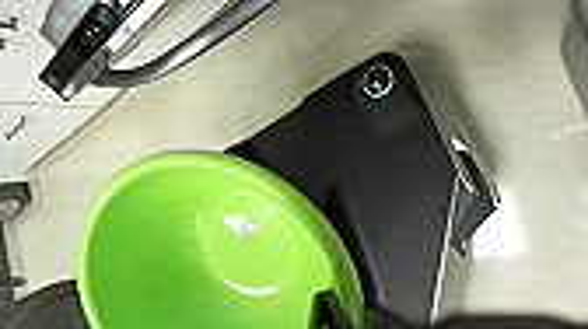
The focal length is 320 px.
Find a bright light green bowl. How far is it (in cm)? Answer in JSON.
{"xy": [211, 250], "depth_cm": 17.9}
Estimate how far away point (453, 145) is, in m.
0.493
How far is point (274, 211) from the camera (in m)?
0.168
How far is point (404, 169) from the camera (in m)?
0.515
